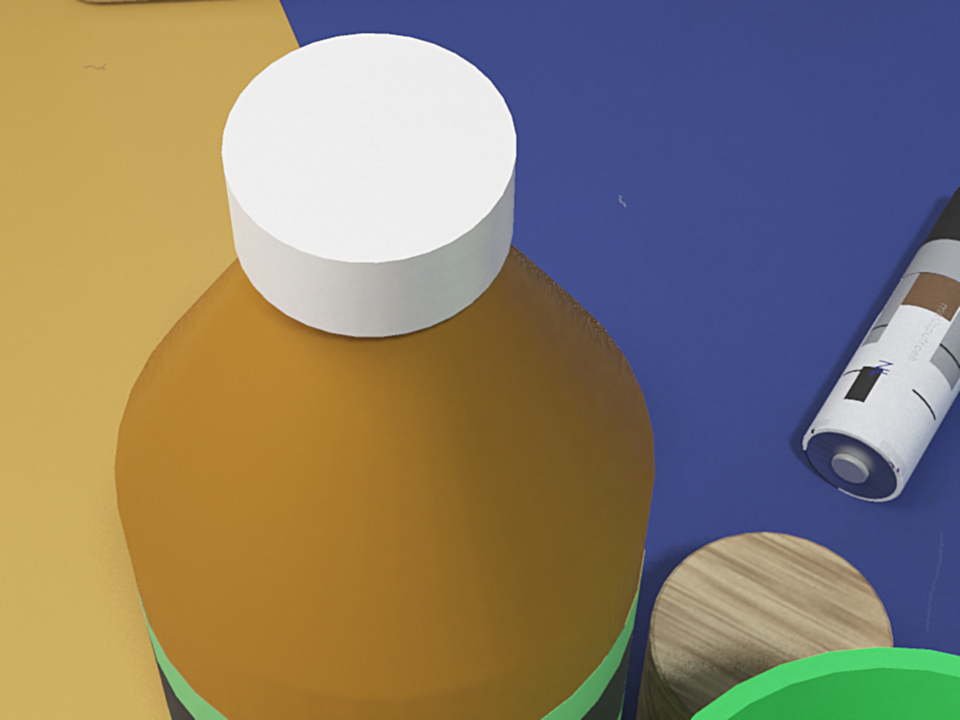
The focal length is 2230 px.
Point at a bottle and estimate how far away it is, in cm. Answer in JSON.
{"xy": [384, 425], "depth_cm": 24.1}
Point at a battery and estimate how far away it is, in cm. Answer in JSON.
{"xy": [896, 377], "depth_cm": 42.3}
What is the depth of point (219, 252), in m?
0.466
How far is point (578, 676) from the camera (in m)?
0.278
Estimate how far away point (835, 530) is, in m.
0.429
